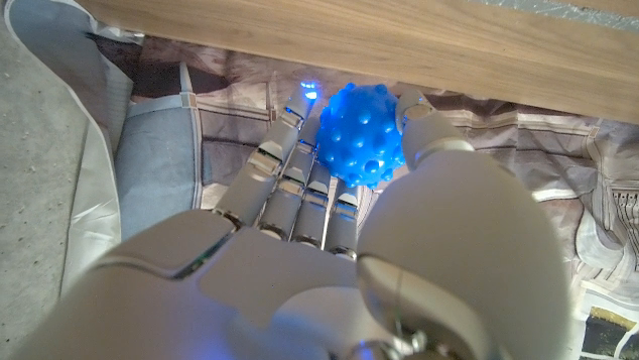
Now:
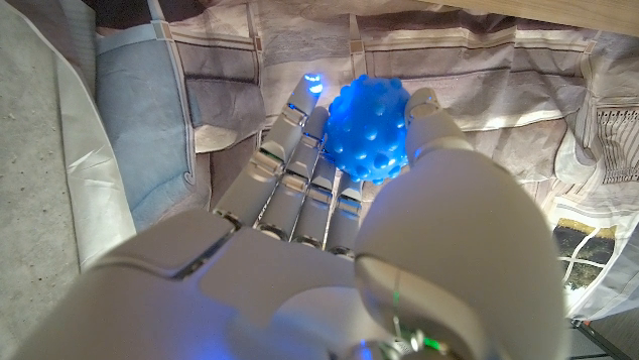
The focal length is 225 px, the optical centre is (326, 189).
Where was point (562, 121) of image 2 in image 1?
[578, 201]
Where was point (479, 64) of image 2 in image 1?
[484, 142]
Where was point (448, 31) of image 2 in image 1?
[451, 113]
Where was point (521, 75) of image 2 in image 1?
[527, 153]
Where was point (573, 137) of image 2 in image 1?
[592, 218]
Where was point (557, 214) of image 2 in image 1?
[588, 301]
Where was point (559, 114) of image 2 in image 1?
[573, 193]
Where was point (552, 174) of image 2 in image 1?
[575, 256]
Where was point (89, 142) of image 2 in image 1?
[98, 195]
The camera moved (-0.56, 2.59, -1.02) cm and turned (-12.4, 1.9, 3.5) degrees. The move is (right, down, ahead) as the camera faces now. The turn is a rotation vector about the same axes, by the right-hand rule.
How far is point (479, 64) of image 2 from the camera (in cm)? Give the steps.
In image 1: (484, 142)
Lens distortion: small, but non-square pixels can throw off triangulation
Estimated depth: about 47.9 cm
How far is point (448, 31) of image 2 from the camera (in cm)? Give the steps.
In image 1: (451, 113)
Lens distortion: small, but non-square pixels can throw off triangulation
Estimated depth: about 44.7 cm
